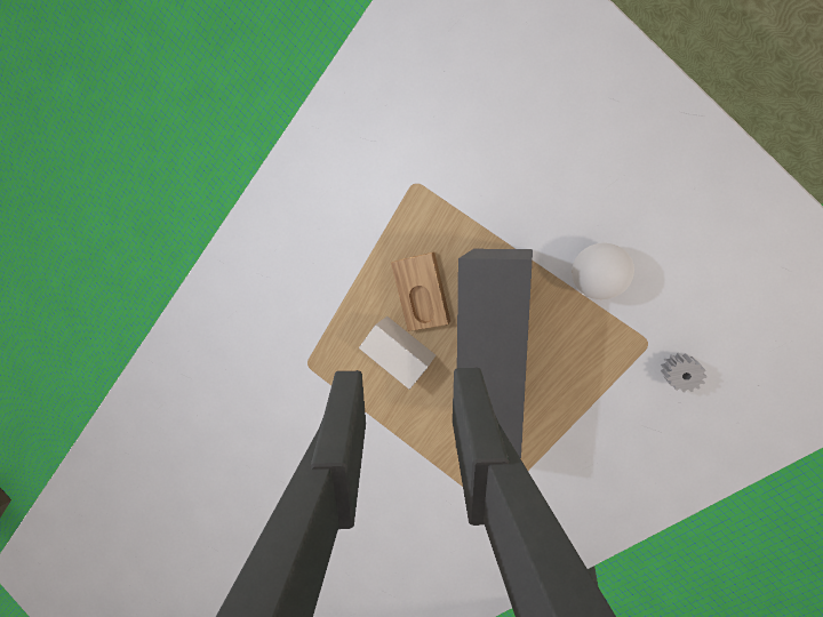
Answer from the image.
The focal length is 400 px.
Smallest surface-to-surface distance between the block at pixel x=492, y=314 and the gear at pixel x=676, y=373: 0.139 m
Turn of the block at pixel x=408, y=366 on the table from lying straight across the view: 36 deg
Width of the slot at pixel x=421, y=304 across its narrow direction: 0.026 m
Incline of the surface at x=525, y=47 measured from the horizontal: 0 deg
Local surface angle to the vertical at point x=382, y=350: 90 deg
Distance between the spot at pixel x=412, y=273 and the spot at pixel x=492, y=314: 0.135 m
